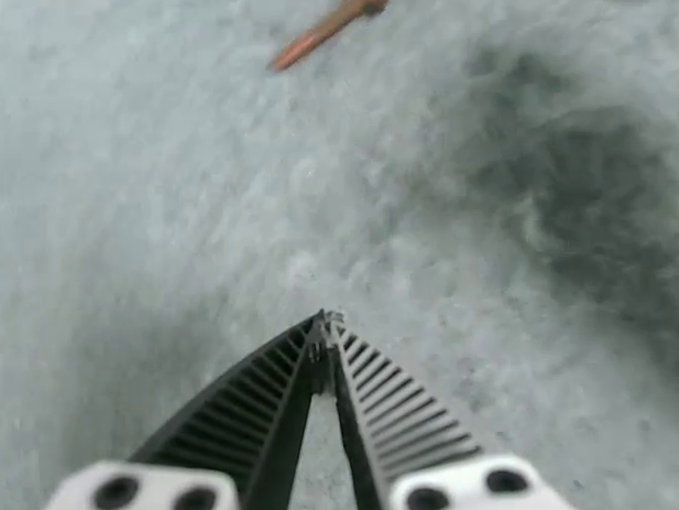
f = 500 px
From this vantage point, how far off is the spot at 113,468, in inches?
Looks like 3.1 in.

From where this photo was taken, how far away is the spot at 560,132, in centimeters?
Estimated at 24.3 cm.

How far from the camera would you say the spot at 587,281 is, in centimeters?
It's roughly 24.3 cm from the lens.

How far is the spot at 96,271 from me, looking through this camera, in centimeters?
Looks like 31.6 cm.

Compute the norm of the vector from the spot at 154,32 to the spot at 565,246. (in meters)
Close to 0.260 m.

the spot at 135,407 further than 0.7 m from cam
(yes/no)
No.

